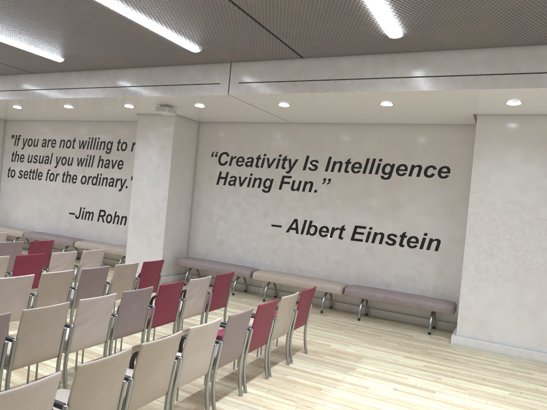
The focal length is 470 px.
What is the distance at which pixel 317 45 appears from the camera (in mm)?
6194

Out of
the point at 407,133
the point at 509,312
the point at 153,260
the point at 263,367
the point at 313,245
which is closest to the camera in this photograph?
the point at 263,367

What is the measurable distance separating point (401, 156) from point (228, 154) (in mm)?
3639

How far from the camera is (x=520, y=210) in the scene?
687 centimetres

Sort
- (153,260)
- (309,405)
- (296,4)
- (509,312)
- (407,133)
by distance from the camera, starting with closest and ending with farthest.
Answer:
(309,405)
(296,4)
(509,312)
(407,133)
(153,260)

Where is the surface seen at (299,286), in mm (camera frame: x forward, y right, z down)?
(8671, 484, 1493)

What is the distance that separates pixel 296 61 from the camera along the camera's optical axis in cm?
685

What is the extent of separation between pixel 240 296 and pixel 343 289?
211 cm

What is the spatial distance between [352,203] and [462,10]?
4.57 metres

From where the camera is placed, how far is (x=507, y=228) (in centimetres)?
694

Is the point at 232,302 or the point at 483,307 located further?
the point at 232,302

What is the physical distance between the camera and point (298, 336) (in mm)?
6881

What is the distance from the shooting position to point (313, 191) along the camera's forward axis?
9.24 meters

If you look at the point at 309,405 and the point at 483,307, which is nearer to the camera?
the point at 309,405

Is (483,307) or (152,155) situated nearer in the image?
(483,307)

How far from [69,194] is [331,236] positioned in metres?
7.19

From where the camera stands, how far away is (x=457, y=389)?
534cm

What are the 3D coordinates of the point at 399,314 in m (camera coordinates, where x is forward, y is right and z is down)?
(8.37, 2.22, 1.92)

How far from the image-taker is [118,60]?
25.7ft

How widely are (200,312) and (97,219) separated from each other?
673 centimetres

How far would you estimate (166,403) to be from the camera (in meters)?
3.65

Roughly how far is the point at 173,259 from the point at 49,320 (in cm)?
613

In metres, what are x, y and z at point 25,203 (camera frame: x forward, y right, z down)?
(13.00, -6.80, -0.05)
